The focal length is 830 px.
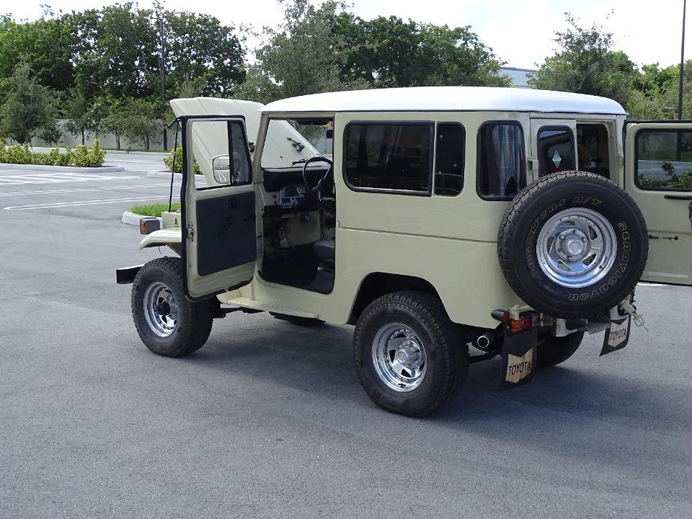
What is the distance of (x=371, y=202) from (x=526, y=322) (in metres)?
1.40

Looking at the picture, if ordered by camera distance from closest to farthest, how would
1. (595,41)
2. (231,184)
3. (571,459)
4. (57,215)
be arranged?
1. (571,459)
2. (231,184)
3. (57,215)
4. (595,41)

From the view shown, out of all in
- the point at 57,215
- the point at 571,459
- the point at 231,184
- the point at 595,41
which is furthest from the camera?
the point at 595,41

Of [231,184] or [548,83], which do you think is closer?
[231,184]

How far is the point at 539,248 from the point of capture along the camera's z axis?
508 centimetres

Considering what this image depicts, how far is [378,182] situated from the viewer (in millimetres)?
5835

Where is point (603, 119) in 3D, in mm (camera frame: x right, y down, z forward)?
(1809, -985, 5772)

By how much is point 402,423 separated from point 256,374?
1598 mm

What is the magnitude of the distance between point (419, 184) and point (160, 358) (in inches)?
116

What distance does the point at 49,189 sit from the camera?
24233 mm

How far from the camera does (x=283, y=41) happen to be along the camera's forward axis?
25704mm

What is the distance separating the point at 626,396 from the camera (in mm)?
6133

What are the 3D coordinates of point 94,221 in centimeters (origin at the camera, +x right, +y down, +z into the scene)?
(-497, -75, 1670)

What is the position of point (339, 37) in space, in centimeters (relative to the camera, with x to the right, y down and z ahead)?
(-23, -740, 2781)

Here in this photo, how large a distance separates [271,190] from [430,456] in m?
2.83

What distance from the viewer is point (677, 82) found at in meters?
51.5

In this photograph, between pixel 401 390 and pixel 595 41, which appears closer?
pixel 401 390

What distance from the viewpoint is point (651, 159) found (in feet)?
19.5

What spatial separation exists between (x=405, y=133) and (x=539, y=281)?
4.63ft

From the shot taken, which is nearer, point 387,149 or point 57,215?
point 387,149

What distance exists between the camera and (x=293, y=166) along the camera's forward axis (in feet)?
23.4

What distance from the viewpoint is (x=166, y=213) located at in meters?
7.45

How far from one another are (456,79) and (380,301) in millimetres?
57018
